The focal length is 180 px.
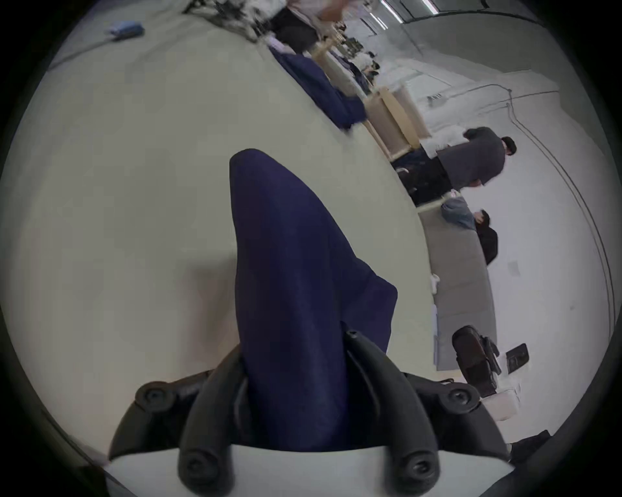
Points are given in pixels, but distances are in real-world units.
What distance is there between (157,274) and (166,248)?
22 millimetres

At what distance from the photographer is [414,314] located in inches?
20.63

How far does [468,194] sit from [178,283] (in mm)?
3295

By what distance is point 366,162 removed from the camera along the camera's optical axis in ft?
1.829

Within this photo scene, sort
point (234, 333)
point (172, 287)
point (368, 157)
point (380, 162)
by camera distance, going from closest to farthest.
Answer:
point (172, 287) < point (234, 333) < point (368, 157) < point (380, 162)

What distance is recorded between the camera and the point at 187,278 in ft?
0.411

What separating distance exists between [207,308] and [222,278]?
30mm

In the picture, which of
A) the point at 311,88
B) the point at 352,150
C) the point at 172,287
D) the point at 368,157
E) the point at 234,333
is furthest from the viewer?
the point at 368,157

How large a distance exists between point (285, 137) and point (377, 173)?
467 millimetres

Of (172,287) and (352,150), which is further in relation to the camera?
(352,150)

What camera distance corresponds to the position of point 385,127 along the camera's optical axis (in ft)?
3.531

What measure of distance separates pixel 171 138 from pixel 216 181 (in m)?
0.074

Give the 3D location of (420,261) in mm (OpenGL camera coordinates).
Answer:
(535, -59, -799)

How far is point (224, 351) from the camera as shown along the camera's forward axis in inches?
5.05

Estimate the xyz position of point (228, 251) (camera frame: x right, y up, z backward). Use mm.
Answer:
(-76, -2, -159)

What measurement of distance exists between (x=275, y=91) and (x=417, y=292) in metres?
0.764

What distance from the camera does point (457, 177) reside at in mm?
1306

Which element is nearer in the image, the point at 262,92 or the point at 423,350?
the point at 262,92

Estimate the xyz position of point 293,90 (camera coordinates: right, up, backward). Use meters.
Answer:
(-0.045, 0.413, -0.359)

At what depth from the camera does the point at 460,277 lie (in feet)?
2.874

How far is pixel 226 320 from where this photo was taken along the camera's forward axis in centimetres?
13.9

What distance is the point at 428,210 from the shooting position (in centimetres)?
121.5

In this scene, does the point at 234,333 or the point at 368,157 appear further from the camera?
the point at 368,157
